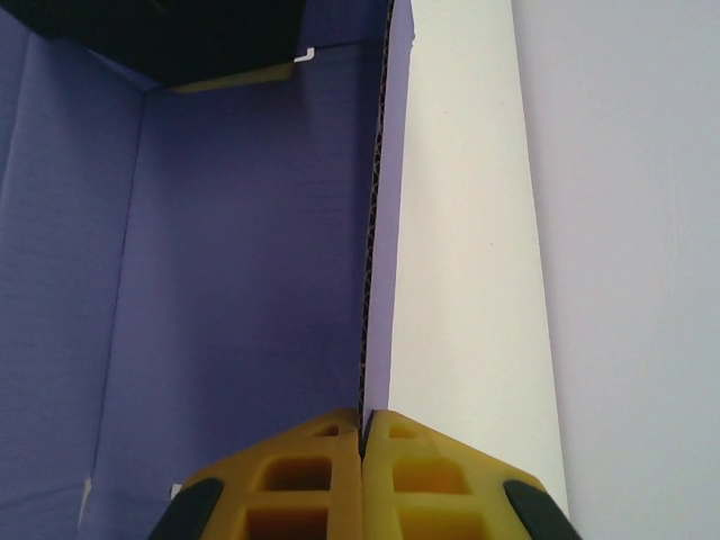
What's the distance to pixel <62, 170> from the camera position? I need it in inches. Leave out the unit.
5.6

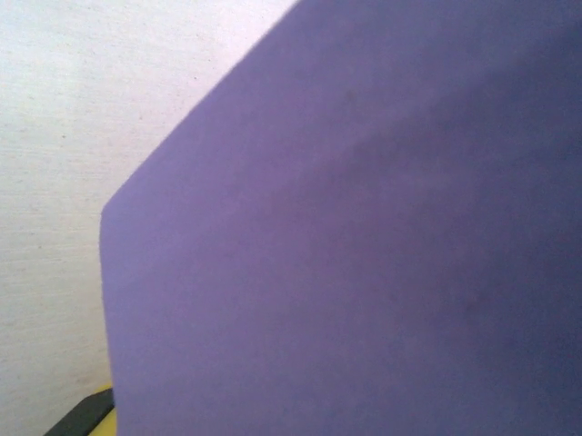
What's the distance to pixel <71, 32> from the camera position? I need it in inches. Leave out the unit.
3.1

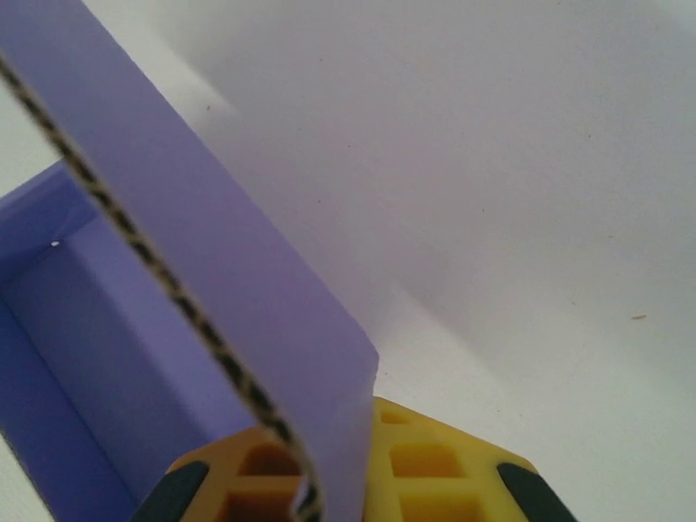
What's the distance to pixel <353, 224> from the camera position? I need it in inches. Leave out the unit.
8.2

